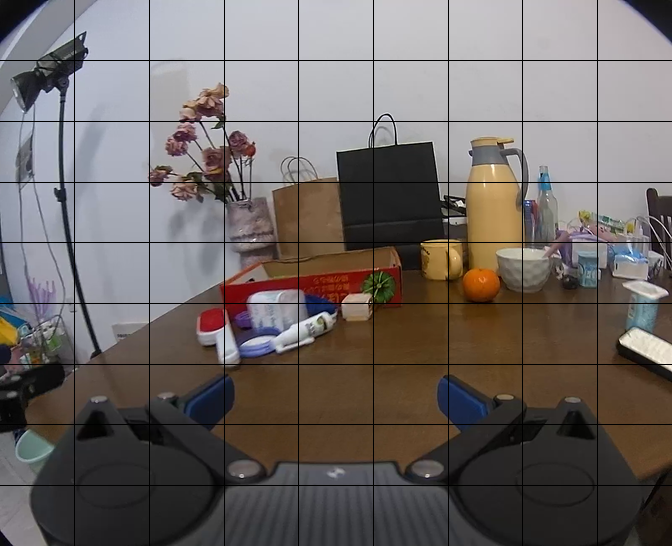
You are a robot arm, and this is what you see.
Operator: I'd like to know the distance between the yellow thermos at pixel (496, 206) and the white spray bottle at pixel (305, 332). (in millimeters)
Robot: ~476 millimeters
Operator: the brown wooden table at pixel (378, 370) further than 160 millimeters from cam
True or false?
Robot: true
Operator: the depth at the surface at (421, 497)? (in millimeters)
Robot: ~48 millimeters
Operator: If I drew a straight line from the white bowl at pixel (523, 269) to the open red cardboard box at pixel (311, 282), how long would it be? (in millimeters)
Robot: ~376 millimeters
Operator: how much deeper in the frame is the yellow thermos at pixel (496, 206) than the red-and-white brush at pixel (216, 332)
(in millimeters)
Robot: ~124 millimeters
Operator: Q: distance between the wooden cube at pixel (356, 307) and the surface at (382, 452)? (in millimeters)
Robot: ~288 millimeters
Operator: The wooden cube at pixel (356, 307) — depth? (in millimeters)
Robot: ~486 millimeters
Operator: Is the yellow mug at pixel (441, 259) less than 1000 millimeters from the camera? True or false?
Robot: true
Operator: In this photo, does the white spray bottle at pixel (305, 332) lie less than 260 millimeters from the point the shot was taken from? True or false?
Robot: false
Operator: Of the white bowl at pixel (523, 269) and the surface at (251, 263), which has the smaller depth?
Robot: the white bowl at pixel (523, 269)
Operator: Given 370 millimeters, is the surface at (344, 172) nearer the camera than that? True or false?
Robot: false
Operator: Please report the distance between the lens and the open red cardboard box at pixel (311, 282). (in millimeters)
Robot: ~528 millimeters
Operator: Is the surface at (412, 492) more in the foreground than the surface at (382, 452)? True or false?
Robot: true
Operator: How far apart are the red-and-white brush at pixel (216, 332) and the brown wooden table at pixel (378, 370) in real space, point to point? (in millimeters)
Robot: ~258 millimeters
